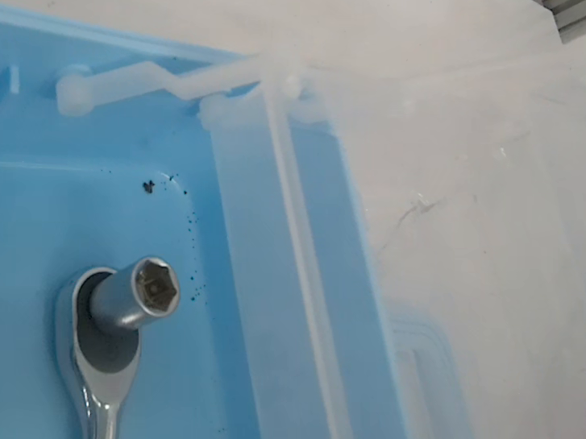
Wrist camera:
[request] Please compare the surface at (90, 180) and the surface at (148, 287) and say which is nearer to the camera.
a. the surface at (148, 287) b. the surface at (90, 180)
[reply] a
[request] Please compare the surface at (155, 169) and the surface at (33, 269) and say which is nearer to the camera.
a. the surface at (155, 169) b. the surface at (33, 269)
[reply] b
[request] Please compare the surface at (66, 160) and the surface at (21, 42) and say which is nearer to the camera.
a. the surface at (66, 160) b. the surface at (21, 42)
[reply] b
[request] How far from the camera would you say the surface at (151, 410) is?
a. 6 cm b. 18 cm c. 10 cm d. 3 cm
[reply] b
